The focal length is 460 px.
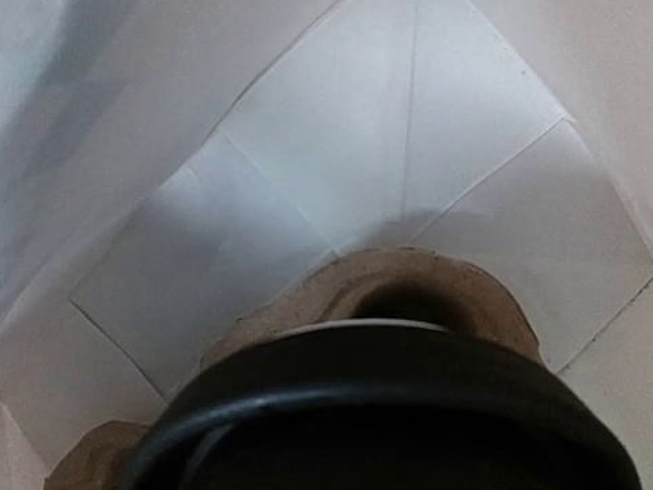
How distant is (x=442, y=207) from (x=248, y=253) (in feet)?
0.242

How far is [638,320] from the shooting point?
0.147 m

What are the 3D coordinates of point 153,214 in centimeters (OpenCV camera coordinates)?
(-7.1, -1.2, 18.0)

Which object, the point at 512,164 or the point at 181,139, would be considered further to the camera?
the point at 181,139

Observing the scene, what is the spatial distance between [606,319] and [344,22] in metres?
0.152

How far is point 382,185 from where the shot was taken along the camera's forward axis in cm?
16.4

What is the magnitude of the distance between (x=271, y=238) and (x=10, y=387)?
6.69 inches

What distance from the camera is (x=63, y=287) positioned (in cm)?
19.0

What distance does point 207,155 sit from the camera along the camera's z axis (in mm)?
176

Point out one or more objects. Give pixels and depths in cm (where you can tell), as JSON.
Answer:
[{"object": "bag", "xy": [404, 150], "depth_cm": 16.2}, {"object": "brown pulp carrier", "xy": [404, 278]}]

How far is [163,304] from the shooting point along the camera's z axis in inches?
7.07

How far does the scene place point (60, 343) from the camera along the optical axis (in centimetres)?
19.1

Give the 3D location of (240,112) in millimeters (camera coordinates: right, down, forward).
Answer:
(-34, -51, 173)

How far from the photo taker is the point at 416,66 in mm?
161

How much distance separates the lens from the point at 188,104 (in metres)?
0.179

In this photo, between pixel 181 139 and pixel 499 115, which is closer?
pixel 499 115

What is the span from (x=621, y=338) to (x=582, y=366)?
1.9 centimetres
